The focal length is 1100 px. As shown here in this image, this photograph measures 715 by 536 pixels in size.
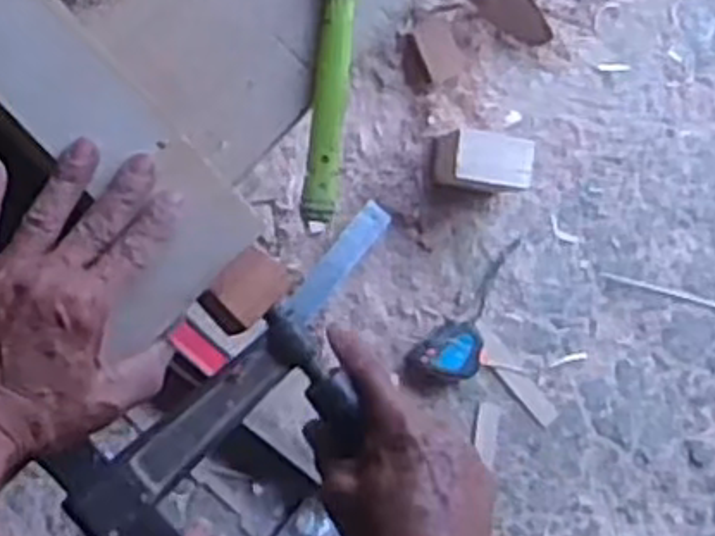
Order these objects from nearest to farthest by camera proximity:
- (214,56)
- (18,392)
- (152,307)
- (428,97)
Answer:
1. (18,392)
2. (152,307)
3. (214,56)
4. (428,97)

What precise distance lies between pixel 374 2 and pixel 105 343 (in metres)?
0.29

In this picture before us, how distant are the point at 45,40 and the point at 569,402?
1.02 meters

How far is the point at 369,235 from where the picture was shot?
1.38 meters

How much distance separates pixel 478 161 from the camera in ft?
4.29

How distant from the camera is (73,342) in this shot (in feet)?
1.72

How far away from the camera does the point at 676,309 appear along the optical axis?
58.55 inches

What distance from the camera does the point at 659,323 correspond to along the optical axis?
4.851 feet

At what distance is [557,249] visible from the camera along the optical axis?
1452 millimetres

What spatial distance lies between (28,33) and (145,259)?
13.7cm

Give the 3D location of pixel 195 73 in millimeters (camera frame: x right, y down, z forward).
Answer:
(-101, -121, 678)

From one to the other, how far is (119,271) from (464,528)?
8.82 inches

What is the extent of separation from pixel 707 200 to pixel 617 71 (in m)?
0.21

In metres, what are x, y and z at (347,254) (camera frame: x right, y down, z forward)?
(-0.014, -0.017, 1.370)

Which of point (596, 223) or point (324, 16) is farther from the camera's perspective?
point (596, 223)

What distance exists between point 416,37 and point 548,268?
0.34 m

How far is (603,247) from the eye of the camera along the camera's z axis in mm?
1465

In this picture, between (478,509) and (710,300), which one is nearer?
(478,509)

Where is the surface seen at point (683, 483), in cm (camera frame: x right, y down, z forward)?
(41.9, 28.0, 146.8)

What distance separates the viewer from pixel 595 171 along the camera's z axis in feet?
4.81

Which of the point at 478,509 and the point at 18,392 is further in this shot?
the point at 478,509

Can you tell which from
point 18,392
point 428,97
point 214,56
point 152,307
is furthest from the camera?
point 428,97

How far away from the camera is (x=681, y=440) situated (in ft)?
4.82
